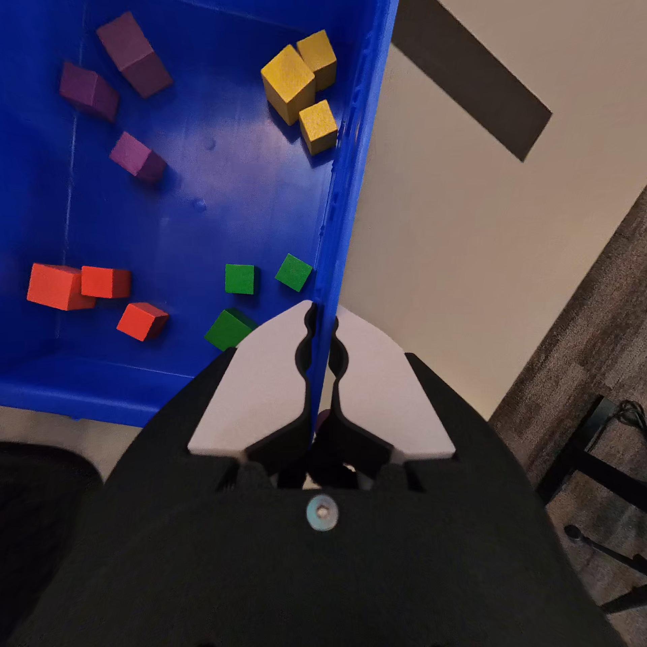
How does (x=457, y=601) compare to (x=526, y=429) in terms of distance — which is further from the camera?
(x=526, y=429)

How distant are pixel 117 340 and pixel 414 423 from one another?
0.754 ft

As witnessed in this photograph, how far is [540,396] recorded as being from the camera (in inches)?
44.71

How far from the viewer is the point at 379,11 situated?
0.118 m

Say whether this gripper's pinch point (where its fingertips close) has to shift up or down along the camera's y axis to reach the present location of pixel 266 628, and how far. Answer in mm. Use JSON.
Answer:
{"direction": "down", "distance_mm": 50}

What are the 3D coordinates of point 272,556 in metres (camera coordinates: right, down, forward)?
(-0.008, 0.038, 0.044)

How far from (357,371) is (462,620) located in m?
0.056

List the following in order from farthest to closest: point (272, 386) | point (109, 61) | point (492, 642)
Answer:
1. point (109, 61)
2. point (272, 386)
3. point (492, 642)

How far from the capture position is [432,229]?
0.776 feet

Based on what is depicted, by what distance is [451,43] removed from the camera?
0.217m

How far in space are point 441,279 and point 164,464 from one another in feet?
0.794

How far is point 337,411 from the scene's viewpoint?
73 mm

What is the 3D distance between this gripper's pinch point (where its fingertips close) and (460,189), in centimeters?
18.4

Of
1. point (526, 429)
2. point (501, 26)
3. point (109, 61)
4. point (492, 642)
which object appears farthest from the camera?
point (526, 429)

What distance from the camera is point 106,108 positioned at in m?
0.183

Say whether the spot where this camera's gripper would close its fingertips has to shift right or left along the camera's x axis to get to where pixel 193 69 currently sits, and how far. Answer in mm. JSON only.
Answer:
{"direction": "left", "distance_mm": 90}

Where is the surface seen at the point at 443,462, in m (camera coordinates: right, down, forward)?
(0.028, 0.032, 0.062)

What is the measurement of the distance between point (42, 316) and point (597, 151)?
18.73 inches

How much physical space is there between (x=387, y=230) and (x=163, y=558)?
236 millimetres

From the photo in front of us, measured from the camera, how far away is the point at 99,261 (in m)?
0.200

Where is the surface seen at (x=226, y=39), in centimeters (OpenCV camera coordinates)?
(-6.7, -19.6, 18.7)

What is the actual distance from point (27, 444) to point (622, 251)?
1.726 m

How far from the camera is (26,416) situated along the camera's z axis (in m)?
0.214

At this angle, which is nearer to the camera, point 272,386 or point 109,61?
point 272,386

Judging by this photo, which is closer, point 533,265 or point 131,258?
point 131,258

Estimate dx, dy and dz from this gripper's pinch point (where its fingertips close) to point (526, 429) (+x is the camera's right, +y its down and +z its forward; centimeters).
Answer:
(86.3, 45.8, 100.7)

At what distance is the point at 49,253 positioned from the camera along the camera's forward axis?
0.189m
